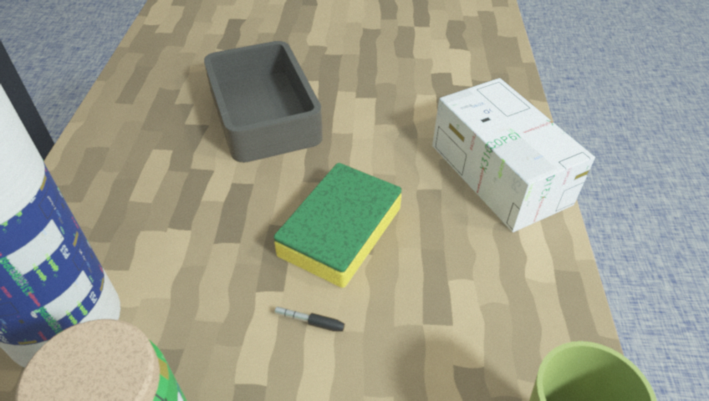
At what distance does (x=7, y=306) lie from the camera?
354mm

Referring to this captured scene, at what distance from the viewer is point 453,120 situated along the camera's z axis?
53.9cm

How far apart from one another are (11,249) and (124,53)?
0.457m

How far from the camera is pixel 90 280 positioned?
1.314 feet

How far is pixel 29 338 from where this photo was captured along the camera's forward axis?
1.257 feet

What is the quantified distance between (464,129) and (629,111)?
1.530m

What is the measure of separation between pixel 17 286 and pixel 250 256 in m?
0.189

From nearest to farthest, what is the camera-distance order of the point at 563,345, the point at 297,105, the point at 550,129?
the point at 563,345 → the point at 550,129 → the point at 297,105

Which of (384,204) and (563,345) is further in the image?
(384,204)

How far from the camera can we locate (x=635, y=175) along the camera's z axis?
1.606 m

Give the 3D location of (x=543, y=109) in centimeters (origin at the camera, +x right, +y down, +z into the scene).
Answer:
(22.1, -10.6, 64.1)

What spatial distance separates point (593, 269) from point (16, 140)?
449mm

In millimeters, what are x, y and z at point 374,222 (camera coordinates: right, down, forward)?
(18, 20, 483)

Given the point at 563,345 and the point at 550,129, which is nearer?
the point at 563,345

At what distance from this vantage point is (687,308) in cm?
129.9

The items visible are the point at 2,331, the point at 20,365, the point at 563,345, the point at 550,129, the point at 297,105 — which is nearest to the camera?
the point at 563,345

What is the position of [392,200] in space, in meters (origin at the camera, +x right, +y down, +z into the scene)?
(0.035, 0.000, 0.501)

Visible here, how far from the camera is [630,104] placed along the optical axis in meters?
1.834

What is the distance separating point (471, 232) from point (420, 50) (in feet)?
1.024

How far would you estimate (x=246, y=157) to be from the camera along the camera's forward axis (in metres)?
0.571

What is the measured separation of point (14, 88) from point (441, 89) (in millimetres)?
800

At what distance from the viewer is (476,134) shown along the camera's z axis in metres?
0.511
